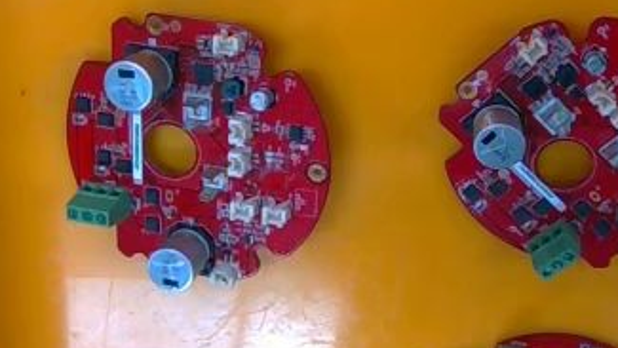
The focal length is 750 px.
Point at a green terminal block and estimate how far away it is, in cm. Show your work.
Position in the image: (88, 202)
Endpoints: (72, 201), (130, 210)
Span in the image = √((130 − 72)² + (210 − 201)²) = 59 px
Real span ≈ 1.9 cm
Distance from the camera = focal length × real span ÷ span in the image = 750 × 1.9 ÷ 59 = 24.2 cm
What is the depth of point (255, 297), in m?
0.277
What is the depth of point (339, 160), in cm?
25.8
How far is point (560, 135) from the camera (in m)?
0.247
